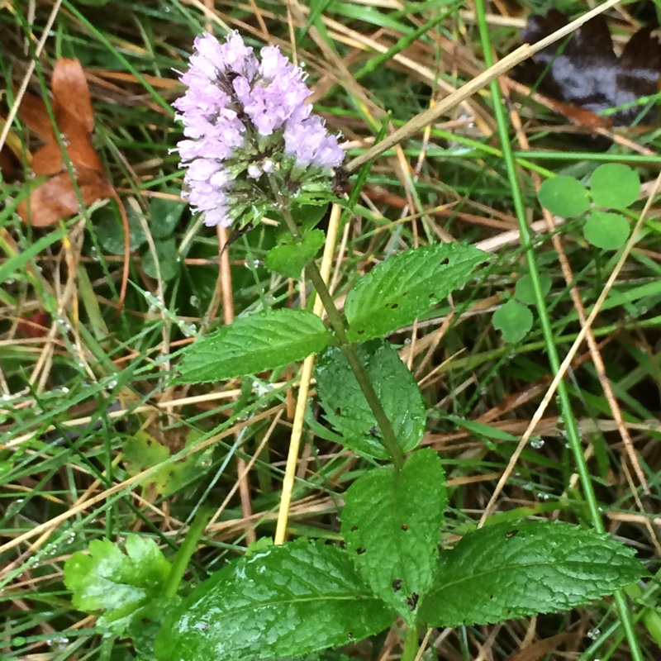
Prompt: Work out how far the green leaf @ column 525, row 573 is from the camera's viewpoint. Answer in a sentence.
Response: It's roughly 188 mm from the lens.

Prompt: distance camera the fallen leaf @ column 77, row 153
Tell me briefly.
Response: Approximately 265 mm.

Prompt: Which one is closer to the lens, the plant stem @ column 350, row 354 or the pale yellow stem @ column 306, row 382, in this image? Tell me briefly.
Response: Going with the plant stem.

Prompt: Please compare point column 438, row 283 and point column 648, row 311 and say which is nearer to the camera. Tell me briefly.
Response: point column 438, row 283

Prompt: More than 100 mm between the camera and point column 469, row 225? Return a boolean.
Response: true

